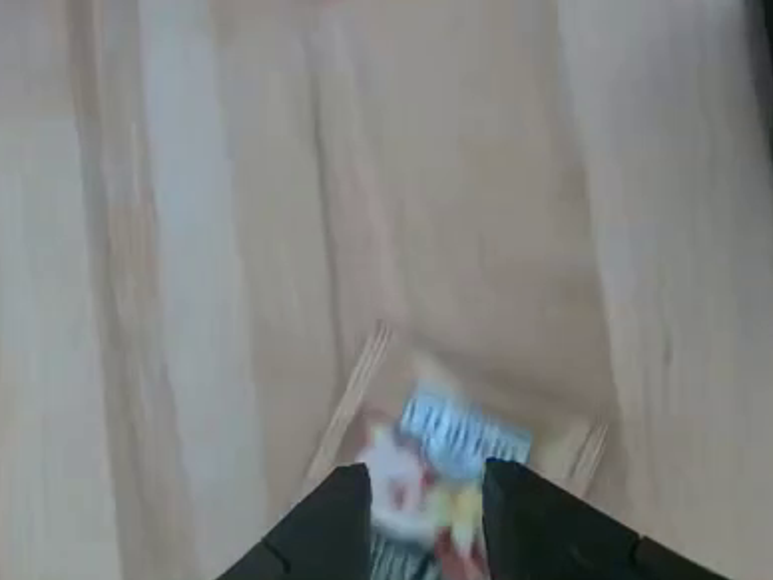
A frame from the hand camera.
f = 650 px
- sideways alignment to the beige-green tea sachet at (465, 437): right by 0.7 inches
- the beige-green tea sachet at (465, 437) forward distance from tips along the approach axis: 2.2 inches
